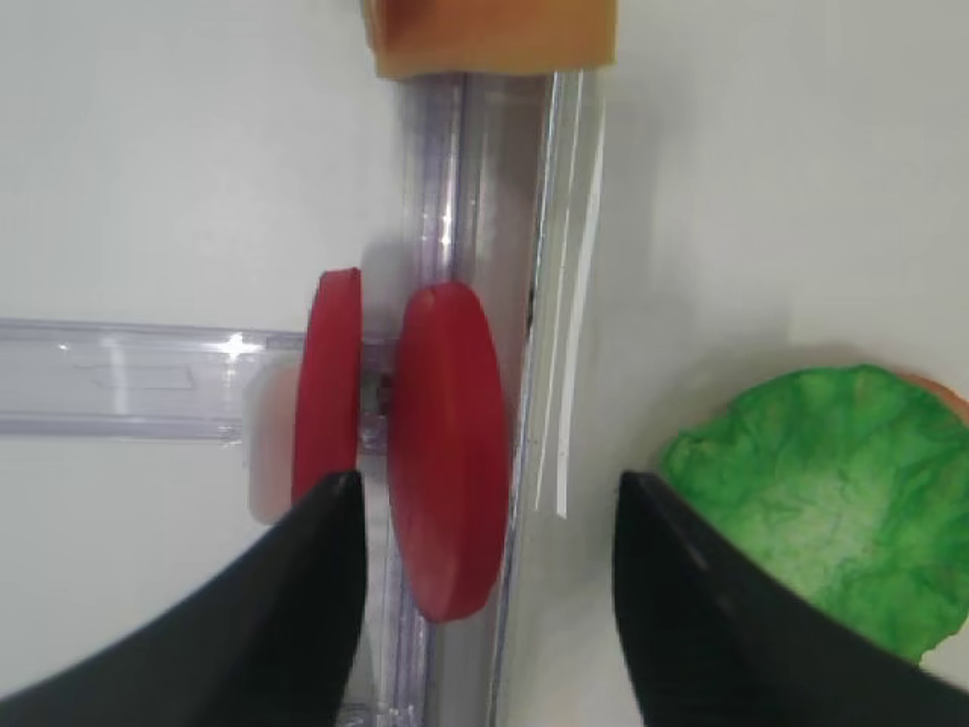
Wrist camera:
Prompt: lateral delta fingertips to the red slice located at (448, 462)
Report lengths in cm. Digits only. Positive means right.
Response: -0.9

Prompt: How far in front of the tool tip does the red slice located at (448, 462) sit along the tool axis, ignoring sideways offset, in cm? Digits only.
Response: 3.2

